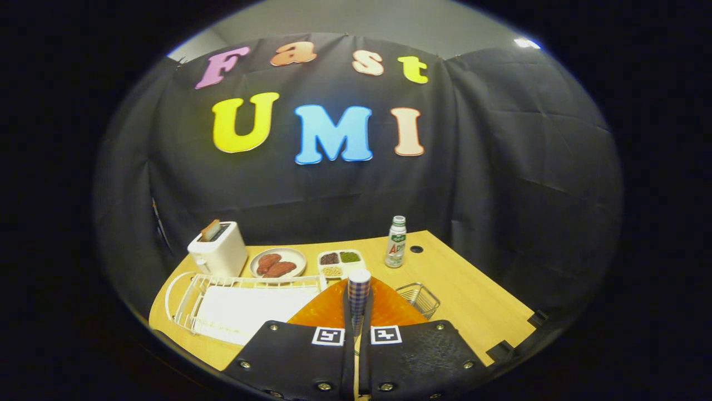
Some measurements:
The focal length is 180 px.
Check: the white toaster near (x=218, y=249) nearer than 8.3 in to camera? No
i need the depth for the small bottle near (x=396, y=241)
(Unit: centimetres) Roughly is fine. 54
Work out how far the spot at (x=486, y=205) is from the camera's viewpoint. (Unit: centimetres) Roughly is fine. 79
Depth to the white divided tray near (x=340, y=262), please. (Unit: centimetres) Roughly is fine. 60
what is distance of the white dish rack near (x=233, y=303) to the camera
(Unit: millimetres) 339
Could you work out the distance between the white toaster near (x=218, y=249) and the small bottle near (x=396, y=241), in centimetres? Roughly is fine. 53
